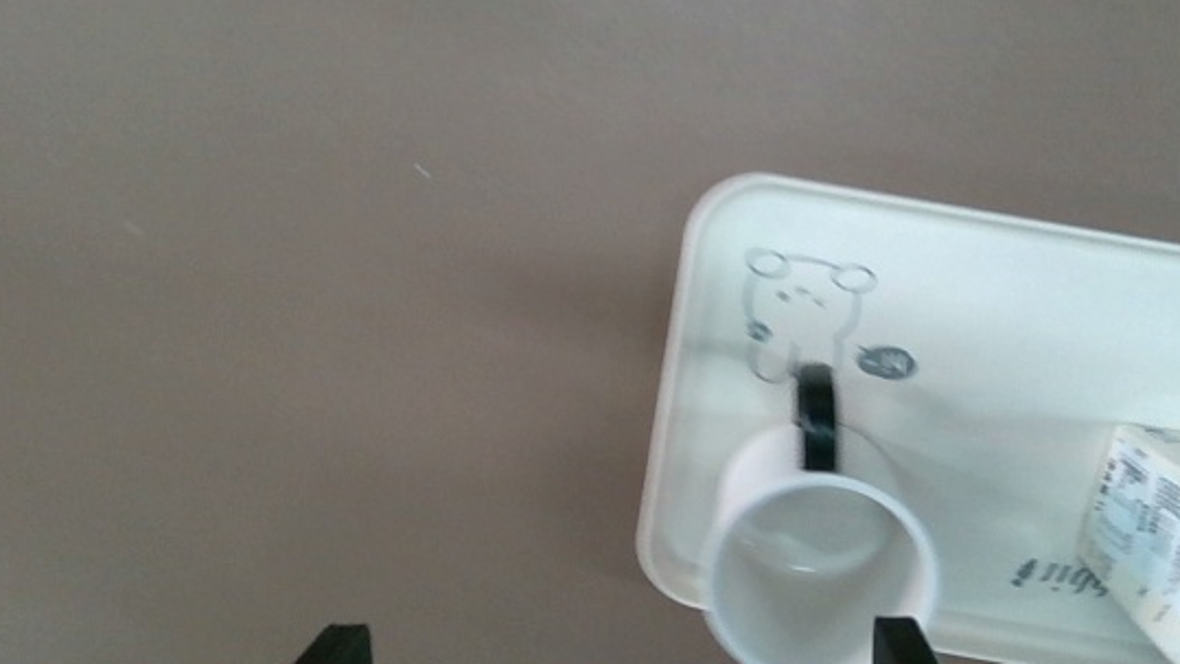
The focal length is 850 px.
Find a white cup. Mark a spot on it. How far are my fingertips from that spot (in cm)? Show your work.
Where the fingertips would meet: pixel (627, 639), depth ≈ 16.4 cm
White cup: pixel (817, 551), depth ≈ 42.7 cm
Ahead = object depth − fingertip depth = 42.7 − 16.4 = 26.3 cm
Right of the fingertips ≈ 7.9 cm
Down from the fingertips ≈ 5.5 cm
Straight-line distance = √(ahead² + right² + down²) = √(26.3² + 7.9² + 5.5²) = 28.0 cm
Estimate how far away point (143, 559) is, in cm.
45.8
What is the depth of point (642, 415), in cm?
42.2
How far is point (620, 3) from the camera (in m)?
0.382
